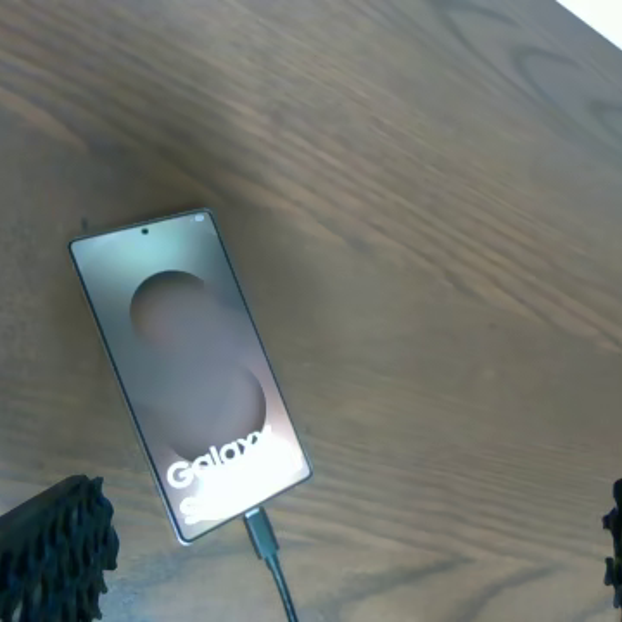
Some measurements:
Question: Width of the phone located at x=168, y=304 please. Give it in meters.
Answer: 0.075

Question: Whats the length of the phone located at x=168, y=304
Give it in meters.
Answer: 0.159

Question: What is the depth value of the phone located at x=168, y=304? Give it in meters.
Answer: 0.292

